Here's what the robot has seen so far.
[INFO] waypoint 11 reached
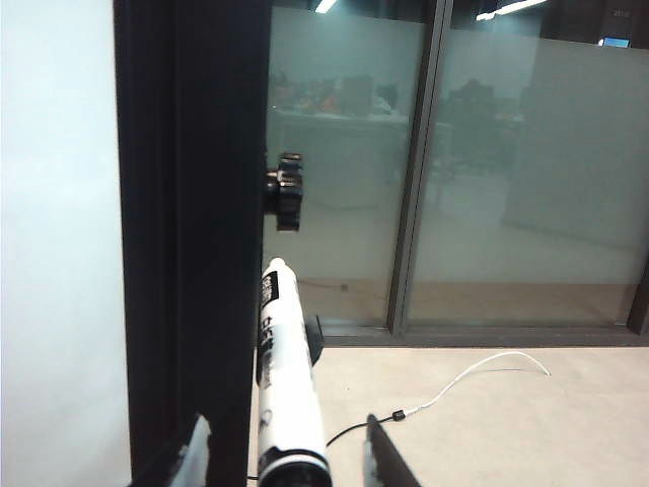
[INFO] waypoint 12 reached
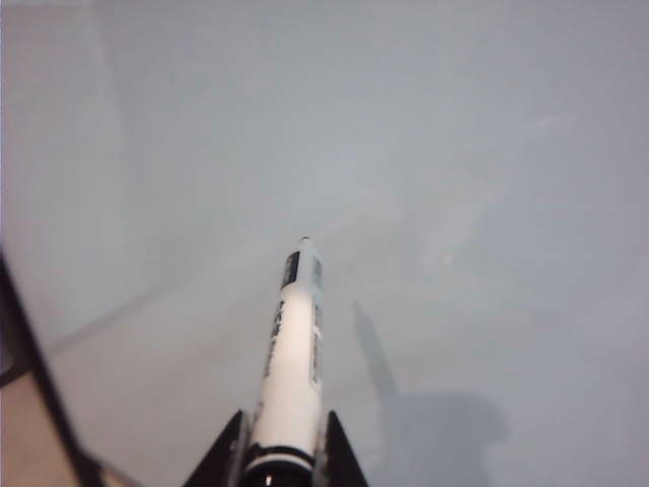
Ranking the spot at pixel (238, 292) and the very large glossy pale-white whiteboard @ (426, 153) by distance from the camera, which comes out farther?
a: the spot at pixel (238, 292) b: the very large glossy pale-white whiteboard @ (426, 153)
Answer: a
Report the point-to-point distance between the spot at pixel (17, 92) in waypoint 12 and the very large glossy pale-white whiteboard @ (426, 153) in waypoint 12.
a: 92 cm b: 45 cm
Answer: b
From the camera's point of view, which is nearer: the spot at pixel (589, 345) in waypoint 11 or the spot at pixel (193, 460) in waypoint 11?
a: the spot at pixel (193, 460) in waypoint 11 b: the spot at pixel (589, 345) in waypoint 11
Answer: a
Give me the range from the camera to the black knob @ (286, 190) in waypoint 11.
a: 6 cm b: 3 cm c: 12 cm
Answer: c
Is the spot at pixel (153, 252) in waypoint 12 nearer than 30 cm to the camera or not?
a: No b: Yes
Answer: a
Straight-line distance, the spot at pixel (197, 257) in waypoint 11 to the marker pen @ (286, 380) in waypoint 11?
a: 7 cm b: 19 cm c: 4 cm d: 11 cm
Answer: c
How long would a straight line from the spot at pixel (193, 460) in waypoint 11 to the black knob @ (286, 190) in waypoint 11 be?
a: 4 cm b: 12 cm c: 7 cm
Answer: c
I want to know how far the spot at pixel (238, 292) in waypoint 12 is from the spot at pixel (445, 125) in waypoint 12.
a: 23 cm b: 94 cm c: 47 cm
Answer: a
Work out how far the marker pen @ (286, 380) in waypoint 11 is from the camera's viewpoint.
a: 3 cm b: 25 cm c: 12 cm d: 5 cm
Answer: c
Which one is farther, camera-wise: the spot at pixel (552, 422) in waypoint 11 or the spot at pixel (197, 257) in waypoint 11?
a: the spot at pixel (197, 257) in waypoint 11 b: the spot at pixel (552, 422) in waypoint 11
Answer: b
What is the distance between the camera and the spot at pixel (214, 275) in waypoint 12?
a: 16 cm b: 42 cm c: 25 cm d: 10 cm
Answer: b
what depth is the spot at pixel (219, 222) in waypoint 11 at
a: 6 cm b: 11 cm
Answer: b
